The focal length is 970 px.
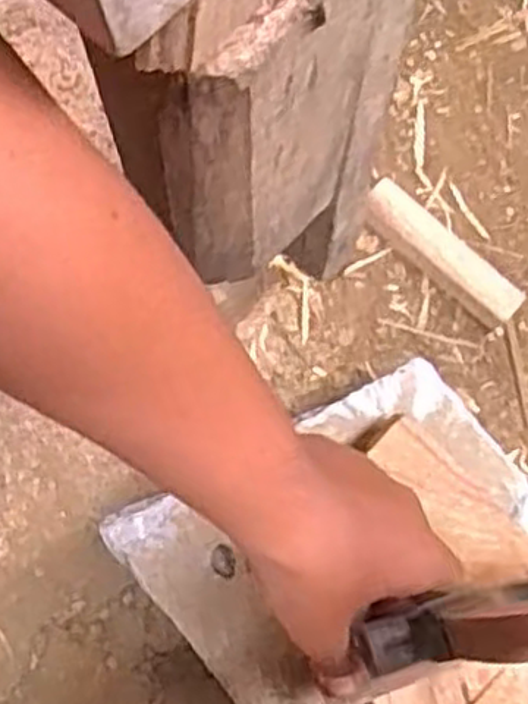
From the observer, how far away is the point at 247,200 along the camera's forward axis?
1.257 ft

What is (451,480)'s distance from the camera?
0.530 metres

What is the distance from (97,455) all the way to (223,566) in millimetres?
132

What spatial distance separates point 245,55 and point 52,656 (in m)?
0.434

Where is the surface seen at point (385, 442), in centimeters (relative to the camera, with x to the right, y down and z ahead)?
(6.4, 4.8, 53.1)

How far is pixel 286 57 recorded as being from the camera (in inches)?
12.33

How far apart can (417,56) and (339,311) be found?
0.669 feet

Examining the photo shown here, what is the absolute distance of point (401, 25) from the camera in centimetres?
38.7

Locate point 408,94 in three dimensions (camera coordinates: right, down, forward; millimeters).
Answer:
(101, -182, 701)

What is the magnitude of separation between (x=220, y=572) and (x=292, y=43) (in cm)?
32.4

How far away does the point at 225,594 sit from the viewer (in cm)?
54.1

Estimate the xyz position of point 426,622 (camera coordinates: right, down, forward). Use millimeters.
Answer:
(73, 123, 450)

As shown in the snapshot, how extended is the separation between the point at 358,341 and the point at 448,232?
0.097 metres

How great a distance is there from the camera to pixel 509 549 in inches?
20.53

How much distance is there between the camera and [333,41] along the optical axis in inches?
13.22

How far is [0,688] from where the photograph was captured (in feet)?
1.944

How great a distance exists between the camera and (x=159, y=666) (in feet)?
1.974
